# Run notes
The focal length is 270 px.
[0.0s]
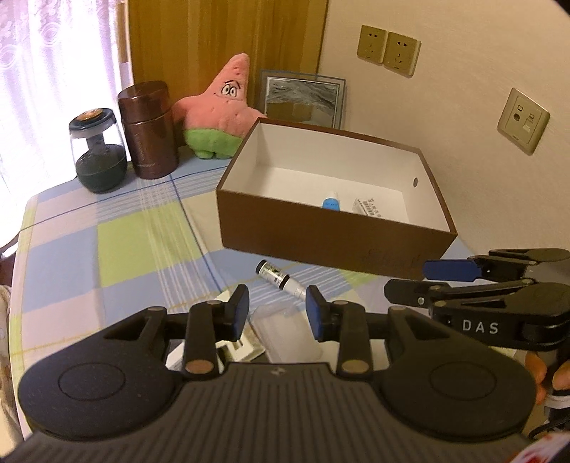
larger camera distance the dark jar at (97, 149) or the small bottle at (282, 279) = dark jar
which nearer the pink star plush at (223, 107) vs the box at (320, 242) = box
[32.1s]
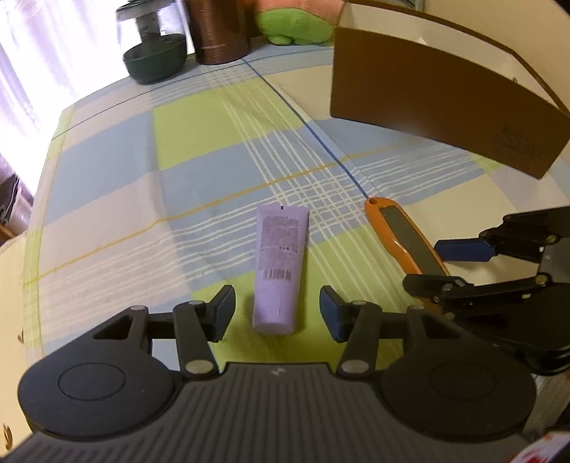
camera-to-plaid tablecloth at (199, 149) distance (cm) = 28
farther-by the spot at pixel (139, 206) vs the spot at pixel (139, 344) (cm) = 17
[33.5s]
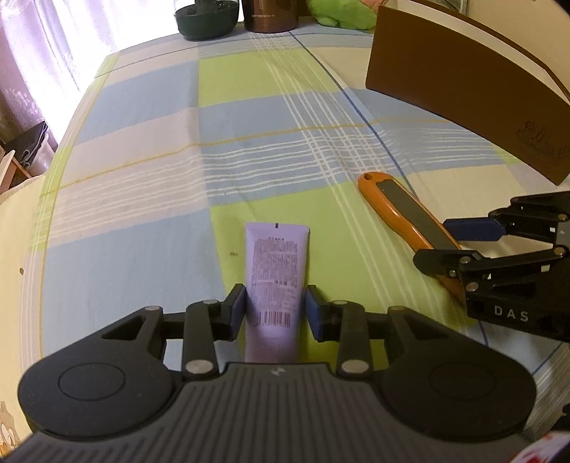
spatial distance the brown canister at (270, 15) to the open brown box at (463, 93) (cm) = 36
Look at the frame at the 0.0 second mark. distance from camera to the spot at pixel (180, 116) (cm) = 53
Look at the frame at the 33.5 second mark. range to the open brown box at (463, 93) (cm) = 23
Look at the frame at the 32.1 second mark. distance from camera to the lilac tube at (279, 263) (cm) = 18
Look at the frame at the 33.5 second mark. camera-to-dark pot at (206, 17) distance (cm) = 35
